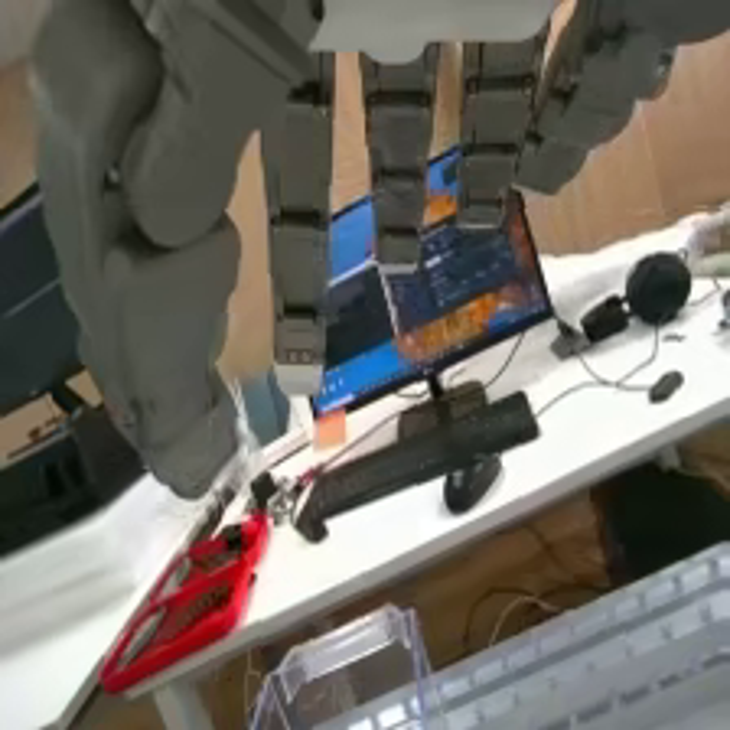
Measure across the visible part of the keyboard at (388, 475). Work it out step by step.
Physical size ≈ 44.6 cm
Opposite edges: (293, 520), (529, 409)
Size in the image = sqrt((529 - 293)^2 + (520 - 409)^2) = 261 px
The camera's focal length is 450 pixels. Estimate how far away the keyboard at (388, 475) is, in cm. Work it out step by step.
Distance from the camera = focal length * physical size / size in the image = 450 * 44.6 / 261 = 76.9 cm
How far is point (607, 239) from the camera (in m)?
2.459
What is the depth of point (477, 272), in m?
0.942
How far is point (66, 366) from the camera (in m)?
1.022
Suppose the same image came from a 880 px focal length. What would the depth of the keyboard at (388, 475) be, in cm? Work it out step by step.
Distance from the camera = focal length * physical size / size in the image = 880 * 44.6 / 261 = 150.4 cm
